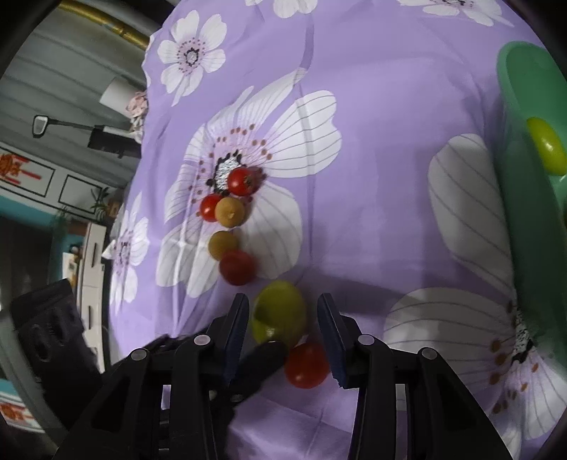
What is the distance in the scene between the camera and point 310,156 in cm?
16.3

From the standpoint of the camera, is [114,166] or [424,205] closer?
[424,205]

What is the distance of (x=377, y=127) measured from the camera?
0.411 feet

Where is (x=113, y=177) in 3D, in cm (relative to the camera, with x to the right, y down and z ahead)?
(-174.2, -67.1, 167.0)

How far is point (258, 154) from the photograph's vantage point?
19.2 cm

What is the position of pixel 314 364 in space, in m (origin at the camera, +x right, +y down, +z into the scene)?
(0.018, 0.068, 0.108)

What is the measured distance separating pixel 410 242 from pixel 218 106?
0.31m

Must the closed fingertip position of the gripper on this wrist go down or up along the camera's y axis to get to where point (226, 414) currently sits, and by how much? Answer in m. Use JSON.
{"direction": "down", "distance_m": 0.040}

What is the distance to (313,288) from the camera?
142 millimetres

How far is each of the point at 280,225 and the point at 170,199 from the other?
6.25 inches

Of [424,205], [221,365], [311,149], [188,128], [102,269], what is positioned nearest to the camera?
[221,365]

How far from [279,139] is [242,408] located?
8.81 inches

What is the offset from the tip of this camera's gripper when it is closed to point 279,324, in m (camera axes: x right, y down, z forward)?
(-0.003, 0.009, -0.014)

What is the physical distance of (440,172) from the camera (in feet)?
0.30

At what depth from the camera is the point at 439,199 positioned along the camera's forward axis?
9.1cm

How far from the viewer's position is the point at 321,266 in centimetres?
14.2

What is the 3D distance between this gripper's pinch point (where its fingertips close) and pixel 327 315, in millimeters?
37

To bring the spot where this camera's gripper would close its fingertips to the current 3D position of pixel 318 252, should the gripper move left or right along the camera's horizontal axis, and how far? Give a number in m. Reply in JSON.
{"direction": "right", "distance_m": 0.023}

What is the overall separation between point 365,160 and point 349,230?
0.05 meters

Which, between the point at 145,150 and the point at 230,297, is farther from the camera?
the point at 145,150

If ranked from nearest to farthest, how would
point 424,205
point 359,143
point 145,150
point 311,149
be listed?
point 424,205 < point 359,143 < point 311,149 < point 145,150

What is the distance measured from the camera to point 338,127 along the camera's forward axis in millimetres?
147

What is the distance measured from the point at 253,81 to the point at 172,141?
0.19 m

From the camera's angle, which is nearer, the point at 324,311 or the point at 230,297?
the point at 324,311

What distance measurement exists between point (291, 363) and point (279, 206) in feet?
0.38

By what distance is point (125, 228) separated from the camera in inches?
14.54

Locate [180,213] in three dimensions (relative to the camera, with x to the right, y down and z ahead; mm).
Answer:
(-112, -32, 218)
